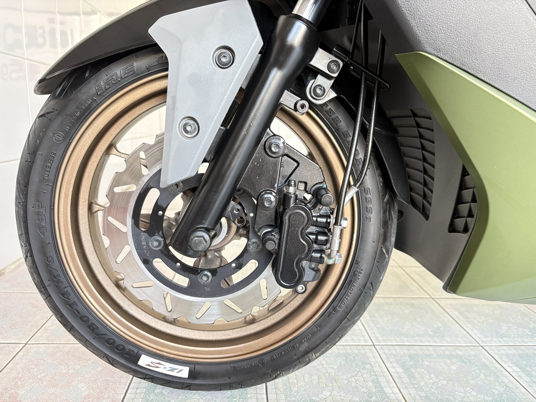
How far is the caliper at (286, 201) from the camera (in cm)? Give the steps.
Edges: (262, 140), (320, 275)
Real span ≈ 18.3 cm
Apparent span = √((320 - 262)² + (275 - 140)²) = 147 px
Focal length ≈ 400 px
Distance = focal length · real span / apparent span = 400 · 18.3 / 147 = 49.8 cm
